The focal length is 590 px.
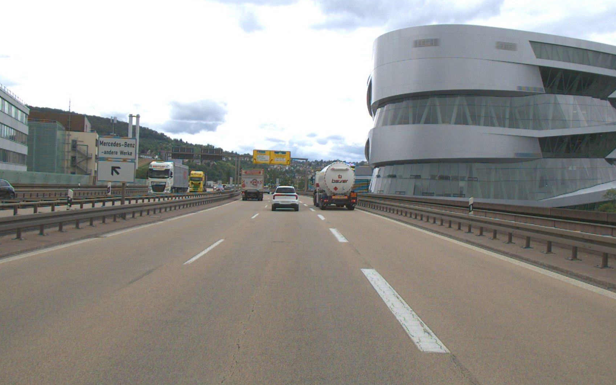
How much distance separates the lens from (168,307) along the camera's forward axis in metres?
7.55

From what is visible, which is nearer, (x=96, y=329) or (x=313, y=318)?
(x=96, y=329)

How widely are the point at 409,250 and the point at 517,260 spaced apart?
2860mm

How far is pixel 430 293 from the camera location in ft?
29.4

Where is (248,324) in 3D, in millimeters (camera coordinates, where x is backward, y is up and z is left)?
(-6776, -1440, 683)

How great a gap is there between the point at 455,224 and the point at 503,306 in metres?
17.2

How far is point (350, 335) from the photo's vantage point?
20.5ft

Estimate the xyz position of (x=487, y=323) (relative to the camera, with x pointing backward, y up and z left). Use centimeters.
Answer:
(-696, -148, -213)

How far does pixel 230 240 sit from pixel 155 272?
7000 mm

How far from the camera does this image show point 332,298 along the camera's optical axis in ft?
27.3

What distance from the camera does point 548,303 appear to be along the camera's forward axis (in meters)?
8.24

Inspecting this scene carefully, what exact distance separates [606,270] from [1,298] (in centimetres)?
1020

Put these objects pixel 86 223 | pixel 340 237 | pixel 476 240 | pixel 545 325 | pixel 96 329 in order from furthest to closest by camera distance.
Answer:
1. pixel 86 223
2. pixel 340 237
3. pixel 476 240
4. pixel 545 325
5. pixel 96 329

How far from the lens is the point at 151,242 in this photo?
16.5 m

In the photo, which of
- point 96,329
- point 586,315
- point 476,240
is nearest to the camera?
point 96,329

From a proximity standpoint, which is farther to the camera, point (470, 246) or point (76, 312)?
point (470, 246)

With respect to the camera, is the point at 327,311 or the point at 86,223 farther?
the point at 86,223

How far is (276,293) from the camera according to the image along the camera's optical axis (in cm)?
875

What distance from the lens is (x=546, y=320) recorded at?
7116mm

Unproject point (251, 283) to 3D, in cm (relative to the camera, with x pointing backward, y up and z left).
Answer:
(-955, -141, 92)

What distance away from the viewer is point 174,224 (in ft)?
80.1

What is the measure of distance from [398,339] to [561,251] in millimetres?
9989

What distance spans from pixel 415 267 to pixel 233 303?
509 cm
